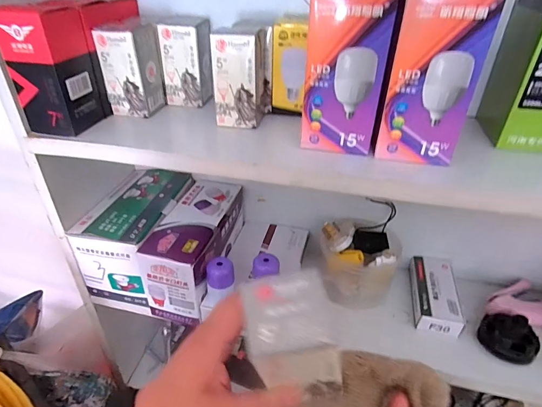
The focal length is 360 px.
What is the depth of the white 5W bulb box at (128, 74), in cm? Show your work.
Edges: (124, 21), (146, 117)
True size: about 12.2 cm
Apparent size = sqrt((146 - 124)^2 + (117 - 21)^2) = 98 px
Distance from the camera = focal length * true size / apparent size = 360 * 12.2 / 98 = 44.8 cm
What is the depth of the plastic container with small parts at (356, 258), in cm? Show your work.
Edges: (354, 218), (354, 308)
True size: about 13.6 cm
Apparent size = 308 - 218 = 90 px
Distance from the camera = focal length * true size / apparent size = 360 * 13.6 / 90 = 54.4 cm
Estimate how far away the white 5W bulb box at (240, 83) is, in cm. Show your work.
Edges: (236, 26), (243, 128)
True size: about 11.7 cm
Apparent size = sqrt((243 - 236)^2 + (128 - 26)^2) = 102 px
Distance from the camera = focal length * true size / apparent size = 360 * 11.7 / 102 = 41.3 cm
